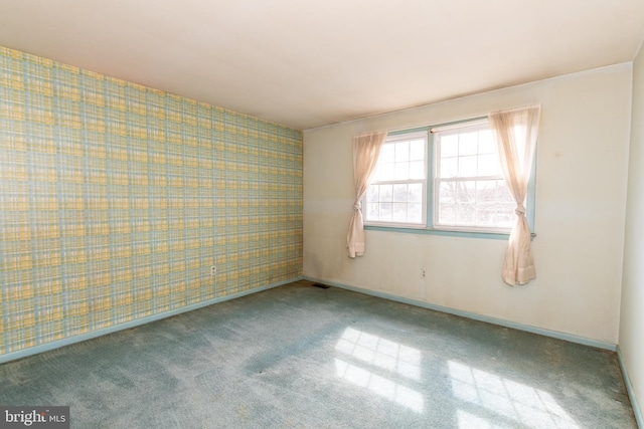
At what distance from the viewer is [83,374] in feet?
7.25

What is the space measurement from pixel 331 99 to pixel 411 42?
1375mm

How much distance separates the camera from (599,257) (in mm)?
2613

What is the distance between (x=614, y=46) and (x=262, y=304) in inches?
163

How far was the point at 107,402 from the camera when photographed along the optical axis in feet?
6.24

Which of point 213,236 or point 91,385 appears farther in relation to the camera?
point 213,236

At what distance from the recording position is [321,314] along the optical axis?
136 inches

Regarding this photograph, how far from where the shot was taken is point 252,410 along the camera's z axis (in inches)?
72.4

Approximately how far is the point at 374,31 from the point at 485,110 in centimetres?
178

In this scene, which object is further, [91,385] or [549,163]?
[549,163]

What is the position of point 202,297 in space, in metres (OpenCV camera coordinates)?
(-1.50, 1.05, 3.71)

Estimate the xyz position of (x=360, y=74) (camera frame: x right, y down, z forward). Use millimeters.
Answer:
(364, -1314, 2777)

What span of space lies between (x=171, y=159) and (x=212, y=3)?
2008 millimetres

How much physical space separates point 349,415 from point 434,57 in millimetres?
2703

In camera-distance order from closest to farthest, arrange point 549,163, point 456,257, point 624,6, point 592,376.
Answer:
1. point 624,6
2. point 592,376
3. point 549,163
4. point 456,257

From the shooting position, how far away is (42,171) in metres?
2.52

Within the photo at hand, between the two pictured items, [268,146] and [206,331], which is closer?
[206,331]

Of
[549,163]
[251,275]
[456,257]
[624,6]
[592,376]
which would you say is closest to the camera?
[624,6]

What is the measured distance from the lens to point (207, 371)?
2268 mm

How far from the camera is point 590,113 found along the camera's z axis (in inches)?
104

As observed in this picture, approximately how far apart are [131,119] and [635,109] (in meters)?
4.47

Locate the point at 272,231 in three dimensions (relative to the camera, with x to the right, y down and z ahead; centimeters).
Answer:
(-77, 26, 455)

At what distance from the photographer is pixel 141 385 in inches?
82.0
